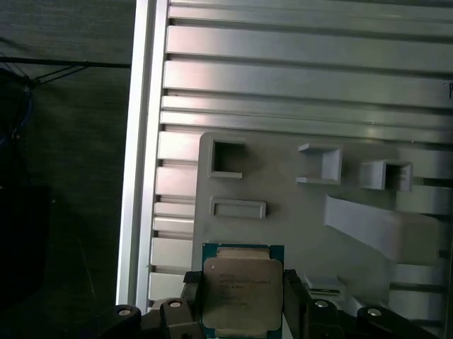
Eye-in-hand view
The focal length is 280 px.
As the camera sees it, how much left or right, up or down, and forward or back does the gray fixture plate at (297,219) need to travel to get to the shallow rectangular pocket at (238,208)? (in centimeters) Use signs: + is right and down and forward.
[-6.5, -1.3, -0.9]

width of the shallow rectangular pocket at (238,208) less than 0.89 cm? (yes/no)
No.

